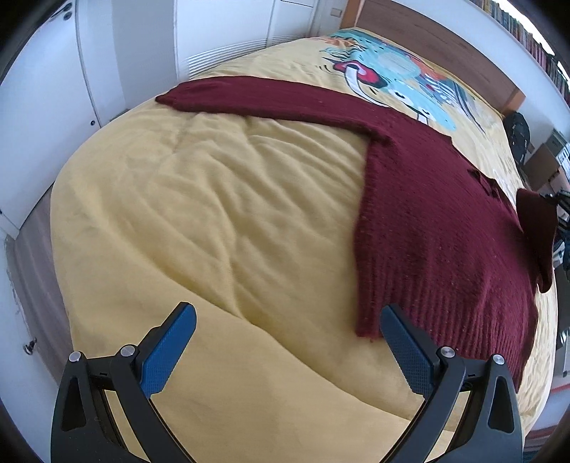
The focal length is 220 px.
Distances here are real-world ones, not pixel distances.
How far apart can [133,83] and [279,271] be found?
3.863ft

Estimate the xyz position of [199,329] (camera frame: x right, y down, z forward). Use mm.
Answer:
(-66, 66, 146)

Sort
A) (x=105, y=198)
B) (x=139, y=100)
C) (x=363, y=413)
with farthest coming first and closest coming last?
1. (x=139, y=100)
2. (x=105, y=198)
3. (x=363, y=413)

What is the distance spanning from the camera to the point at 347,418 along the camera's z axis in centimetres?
13.5

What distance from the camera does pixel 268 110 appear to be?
0.921ft

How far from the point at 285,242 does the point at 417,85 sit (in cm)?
91.6

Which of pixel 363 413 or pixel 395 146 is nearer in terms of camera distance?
pixel 363 413

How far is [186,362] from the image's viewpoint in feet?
0.430

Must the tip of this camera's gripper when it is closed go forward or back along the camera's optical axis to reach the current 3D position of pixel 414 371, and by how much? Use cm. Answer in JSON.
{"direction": "back", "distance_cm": 6.5}

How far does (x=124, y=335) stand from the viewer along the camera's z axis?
12.4cm

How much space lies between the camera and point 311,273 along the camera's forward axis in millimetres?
190

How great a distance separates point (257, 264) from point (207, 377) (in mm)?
104

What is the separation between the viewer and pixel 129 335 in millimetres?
125

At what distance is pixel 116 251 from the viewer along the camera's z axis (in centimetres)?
15.7

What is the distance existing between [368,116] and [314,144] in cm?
14.1

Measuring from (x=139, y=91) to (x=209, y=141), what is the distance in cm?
95.5

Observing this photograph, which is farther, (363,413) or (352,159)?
(352,159)

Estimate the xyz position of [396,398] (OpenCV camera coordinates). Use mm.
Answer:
(104, 150, 149)

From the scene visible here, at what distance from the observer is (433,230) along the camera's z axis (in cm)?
22.0

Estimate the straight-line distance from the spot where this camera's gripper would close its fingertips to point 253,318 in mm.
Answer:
56

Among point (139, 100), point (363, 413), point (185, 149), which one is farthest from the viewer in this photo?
point (139, 100)

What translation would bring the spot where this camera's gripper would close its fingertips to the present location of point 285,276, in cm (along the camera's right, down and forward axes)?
(-0.1, -0.4, 5.6)

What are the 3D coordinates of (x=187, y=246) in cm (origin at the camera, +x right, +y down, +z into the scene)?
(-8.9, 0.5, 18.3)

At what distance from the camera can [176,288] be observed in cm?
15.8

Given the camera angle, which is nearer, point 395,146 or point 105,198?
point 105,198

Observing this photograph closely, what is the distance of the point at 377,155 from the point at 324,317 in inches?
8.19

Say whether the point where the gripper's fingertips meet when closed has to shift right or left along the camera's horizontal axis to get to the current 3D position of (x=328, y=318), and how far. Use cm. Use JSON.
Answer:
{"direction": "right", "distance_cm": 3.5}
